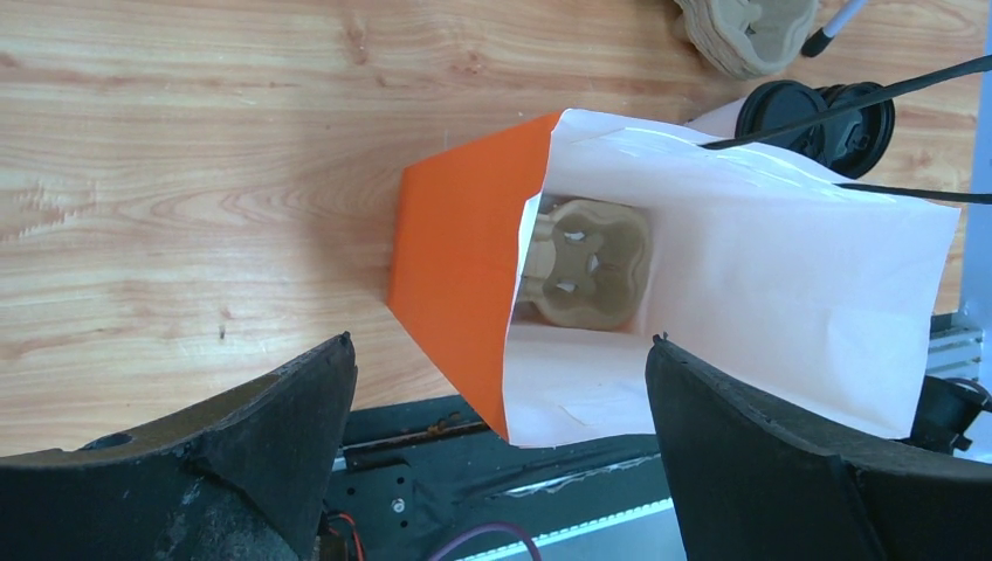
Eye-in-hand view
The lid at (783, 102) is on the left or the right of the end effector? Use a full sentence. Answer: The side of the gripper that the lid at (783, 102) is on is the right.
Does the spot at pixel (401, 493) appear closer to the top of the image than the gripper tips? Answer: No.
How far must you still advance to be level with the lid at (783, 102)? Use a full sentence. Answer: The forward distance from the fingertips along the gripper's axis to the lid at (783, 102) is 267 mm.
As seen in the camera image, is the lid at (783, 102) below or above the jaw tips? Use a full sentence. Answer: In the camera image, the lid at (783, 102) is above the jaw tips.
